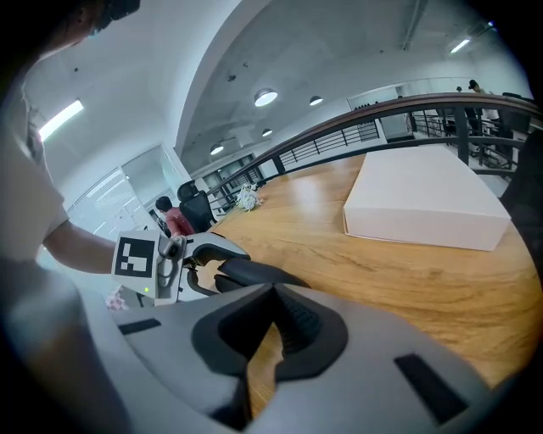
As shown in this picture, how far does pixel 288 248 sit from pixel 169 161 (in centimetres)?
288.6

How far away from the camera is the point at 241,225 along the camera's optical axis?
1.510 ft

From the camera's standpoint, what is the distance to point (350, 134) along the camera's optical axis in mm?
3837

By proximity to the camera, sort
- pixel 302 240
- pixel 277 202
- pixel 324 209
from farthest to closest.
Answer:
1. pixel 277 202
2. pixel 324 209
3. pixel 302 240

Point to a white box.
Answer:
(424,199)

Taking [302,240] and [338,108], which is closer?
[302,240]

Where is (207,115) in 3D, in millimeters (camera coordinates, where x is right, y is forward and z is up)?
(-1731, 2565, 2734)

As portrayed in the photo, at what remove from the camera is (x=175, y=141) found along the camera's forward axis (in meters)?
1.769

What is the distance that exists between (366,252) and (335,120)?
753 millimetres

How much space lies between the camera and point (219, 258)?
0.697ft

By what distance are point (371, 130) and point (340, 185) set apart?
5444mm

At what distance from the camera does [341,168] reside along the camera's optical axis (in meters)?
0.492

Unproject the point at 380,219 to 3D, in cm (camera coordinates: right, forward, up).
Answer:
(14.3, 14.3, 0.1)

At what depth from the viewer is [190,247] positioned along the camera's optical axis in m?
0.182

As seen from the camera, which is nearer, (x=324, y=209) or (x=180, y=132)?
(x=324, y=209)

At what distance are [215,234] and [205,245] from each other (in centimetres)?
2.5

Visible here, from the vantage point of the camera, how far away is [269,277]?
14.3 centimetres

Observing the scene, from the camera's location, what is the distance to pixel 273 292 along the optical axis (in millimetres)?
97
